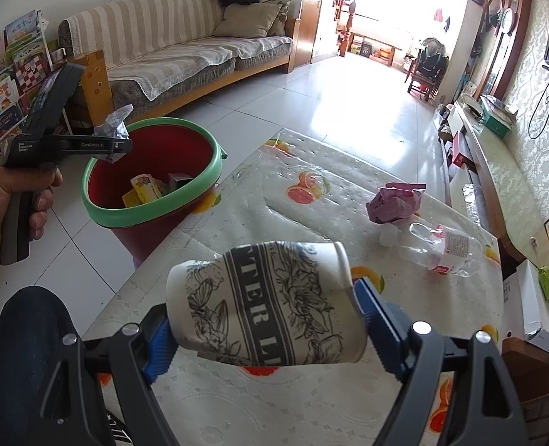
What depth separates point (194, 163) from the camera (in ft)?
1.422

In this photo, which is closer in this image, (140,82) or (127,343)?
(127,343)

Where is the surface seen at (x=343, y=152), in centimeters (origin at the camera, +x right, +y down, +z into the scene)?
(13.3, -13.5, 43.2)

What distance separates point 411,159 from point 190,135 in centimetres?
138.4

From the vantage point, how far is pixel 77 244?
694 millimetres

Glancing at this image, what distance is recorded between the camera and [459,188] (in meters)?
0.893

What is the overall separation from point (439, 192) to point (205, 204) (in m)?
1.342

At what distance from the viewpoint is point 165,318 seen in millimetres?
84

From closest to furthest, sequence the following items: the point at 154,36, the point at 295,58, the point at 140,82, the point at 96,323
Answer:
the point at 96,323 → the point at 140,82 → the point at 154,36 → the point at 295,58

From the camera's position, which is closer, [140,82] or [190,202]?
[190,202]

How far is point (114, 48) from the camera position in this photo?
2.915 feet

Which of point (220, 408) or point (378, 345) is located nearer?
point (378, 345)

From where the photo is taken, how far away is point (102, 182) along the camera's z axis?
0.344 metres

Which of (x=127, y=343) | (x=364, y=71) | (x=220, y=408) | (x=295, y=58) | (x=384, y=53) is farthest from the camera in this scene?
(x=384, y=53)

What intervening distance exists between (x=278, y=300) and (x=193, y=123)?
1.297 ft

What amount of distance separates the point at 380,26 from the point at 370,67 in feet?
4.210

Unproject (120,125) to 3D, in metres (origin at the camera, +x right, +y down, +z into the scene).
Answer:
(-0.200, -0.125, 0.240)

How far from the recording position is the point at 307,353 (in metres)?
0.085

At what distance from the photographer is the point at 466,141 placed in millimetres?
989

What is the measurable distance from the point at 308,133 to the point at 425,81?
2.285m

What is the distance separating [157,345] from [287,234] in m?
0.241

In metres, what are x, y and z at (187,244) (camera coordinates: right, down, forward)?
(-0.107, 0.027, 0.276)

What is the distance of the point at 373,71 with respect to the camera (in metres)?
2.731
